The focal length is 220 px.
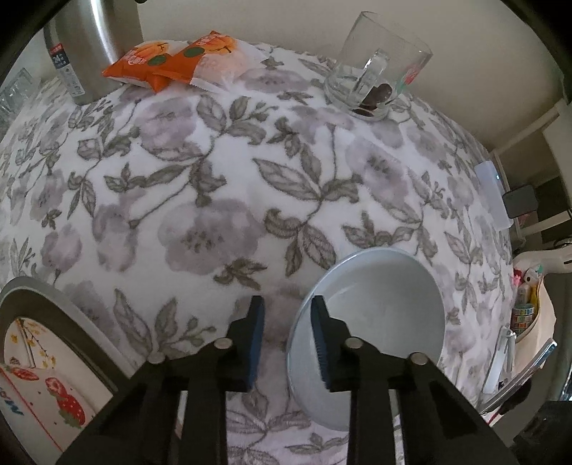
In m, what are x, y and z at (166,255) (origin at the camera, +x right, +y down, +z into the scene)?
(-0.086, 0.007, 0.143)

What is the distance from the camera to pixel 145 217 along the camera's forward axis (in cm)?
14.4

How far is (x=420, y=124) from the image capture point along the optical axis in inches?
9.18

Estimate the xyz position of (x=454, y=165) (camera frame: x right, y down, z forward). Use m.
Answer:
(0.246, -0.118, 0.232)

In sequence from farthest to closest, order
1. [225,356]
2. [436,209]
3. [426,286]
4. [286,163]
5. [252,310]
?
[436,209] → [286,163] → [426,286] → [252,310] → [225,356]

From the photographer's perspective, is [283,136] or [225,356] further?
[283,136]

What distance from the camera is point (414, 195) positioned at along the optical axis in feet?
0.64

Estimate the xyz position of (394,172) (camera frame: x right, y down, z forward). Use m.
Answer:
(0.111, -0.074, 0.195)

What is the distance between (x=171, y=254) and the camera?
0.471 feet

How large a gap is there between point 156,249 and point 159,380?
0.11m

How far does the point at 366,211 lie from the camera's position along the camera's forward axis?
18.0 centimetres

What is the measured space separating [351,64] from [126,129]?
0.756 feet

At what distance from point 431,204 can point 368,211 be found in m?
0.09

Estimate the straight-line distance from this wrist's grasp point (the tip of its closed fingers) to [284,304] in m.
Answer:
0.02

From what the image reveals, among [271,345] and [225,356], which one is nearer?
[225,356]

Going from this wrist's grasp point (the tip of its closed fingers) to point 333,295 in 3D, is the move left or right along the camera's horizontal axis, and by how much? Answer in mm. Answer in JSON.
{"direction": "right", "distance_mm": 31}

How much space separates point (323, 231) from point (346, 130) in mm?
113

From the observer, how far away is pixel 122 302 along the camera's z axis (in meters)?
0.13

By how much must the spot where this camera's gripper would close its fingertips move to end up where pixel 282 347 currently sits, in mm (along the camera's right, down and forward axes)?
(-2, 38, 15)

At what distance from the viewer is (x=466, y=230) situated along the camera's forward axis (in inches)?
8.15

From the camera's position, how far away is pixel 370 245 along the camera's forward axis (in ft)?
0.57

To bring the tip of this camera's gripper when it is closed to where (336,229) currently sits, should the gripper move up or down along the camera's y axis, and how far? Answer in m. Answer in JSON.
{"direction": "up", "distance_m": 0.048}

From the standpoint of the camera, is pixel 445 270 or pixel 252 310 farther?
pixel 445 270

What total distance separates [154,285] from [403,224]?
21.6 centimetres

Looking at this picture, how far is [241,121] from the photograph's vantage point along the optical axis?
6.89 inches

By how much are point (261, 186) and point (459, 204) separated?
0.25 meters

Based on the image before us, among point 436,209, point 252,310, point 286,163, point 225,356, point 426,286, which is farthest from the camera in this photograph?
point 436,209
